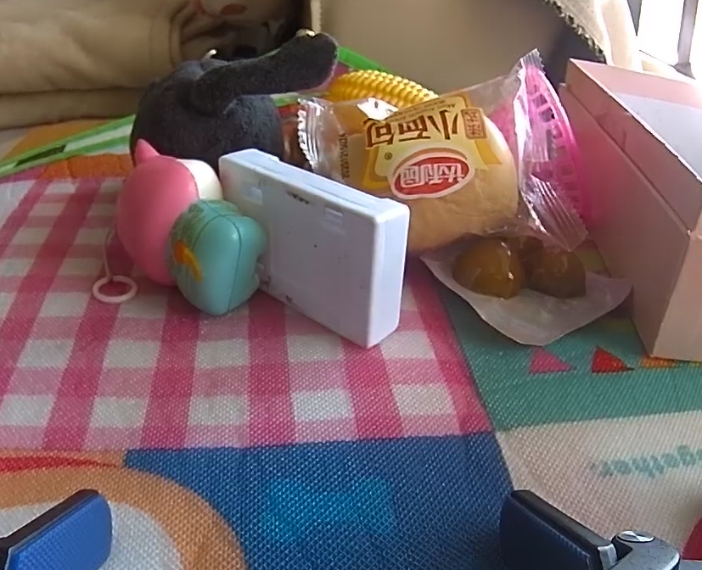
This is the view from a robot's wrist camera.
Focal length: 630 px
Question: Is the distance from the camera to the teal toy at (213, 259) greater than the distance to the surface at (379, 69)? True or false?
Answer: False.

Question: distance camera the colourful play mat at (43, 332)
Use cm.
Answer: 21.1 cm.

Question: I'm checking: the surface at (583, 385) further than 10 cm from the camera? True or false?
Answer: True.

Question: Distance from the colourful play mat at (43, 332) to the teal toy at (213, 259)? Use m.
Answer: 0.070 m.

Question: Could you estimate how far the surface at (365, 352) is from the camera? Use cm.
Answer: 21.3 cm.

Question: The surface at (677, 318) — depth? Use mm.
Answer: 209 mm.

